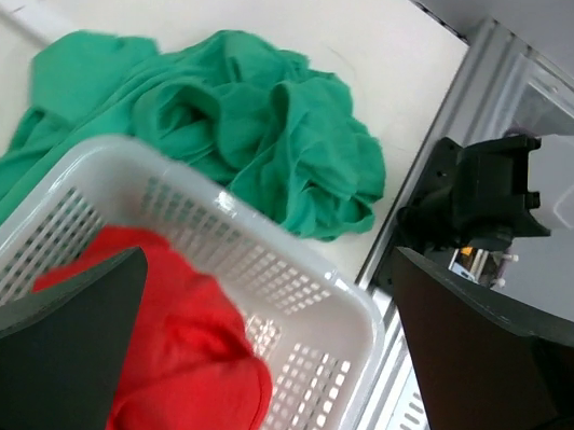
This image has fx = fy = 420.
Question: distance camera the spot at (253, 247)
Reply in plain English.
Answer: The estimated depth of the spot at (253, 247) from the camera is 0.320 m.

Question: If you measured from the camera, would the spot at (33, 178) or the spot at (287, 32) be closer? Reply in plain English.
Answer: From the camera's viewpoint, the closer of the spot at (33, 178) and the spot at (287, 32) is the spot at (33, 178).

Question: Could you work out the distance between the spot at (504, 25) and the spot at (565, 65)? Reply in plain English.
Answer: Straight-line distance, the spot at (504, 25) to the spot at (565, 65): 0.101 m.

